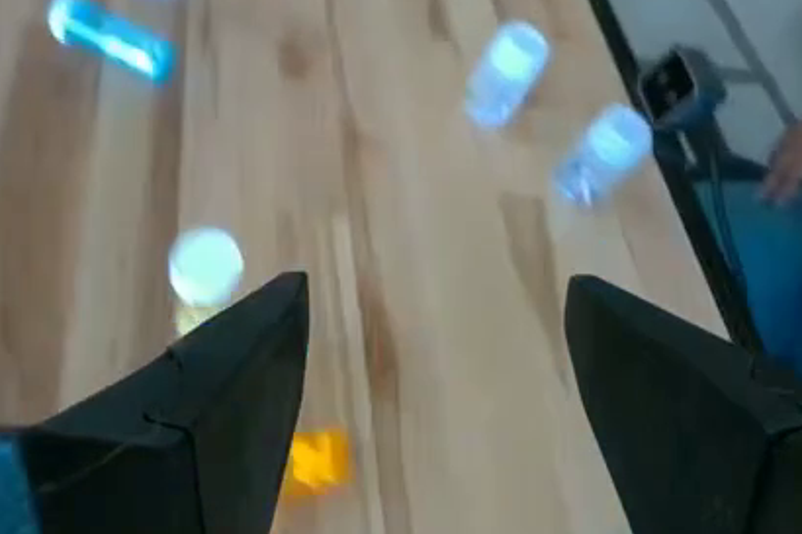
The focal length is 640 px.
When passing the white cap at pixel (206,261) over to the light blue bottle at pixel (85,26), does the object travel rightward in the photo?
no
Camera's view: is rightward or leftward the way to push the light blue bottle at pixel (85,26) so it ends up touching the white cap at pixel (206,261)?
rightward
